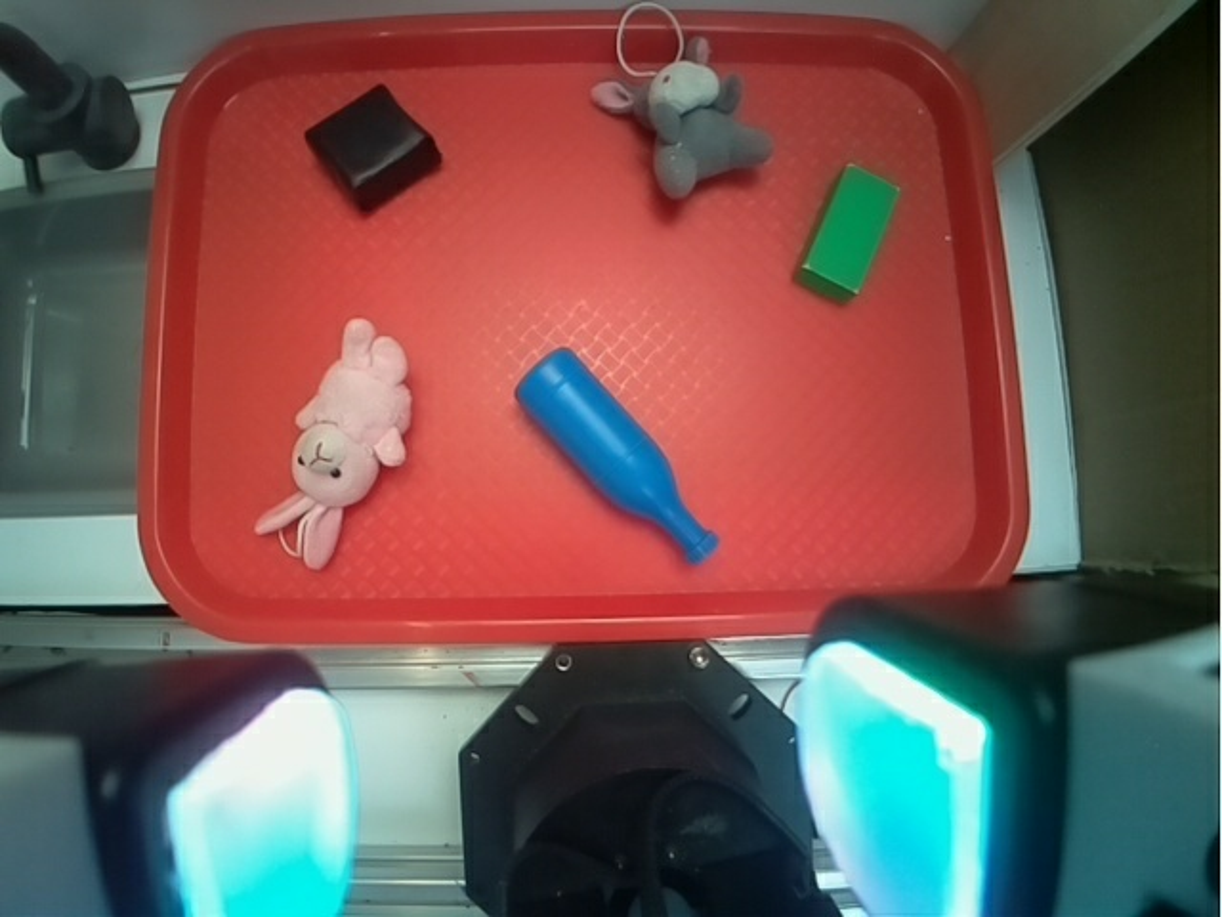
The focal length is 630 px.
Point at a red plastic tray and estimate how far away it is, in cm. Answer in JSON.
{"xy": [917, 497], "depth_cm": 30.1}
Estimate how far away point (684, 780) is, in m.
0.208
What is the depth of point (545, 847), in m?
0.206
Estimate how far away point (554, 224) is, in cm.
31.0
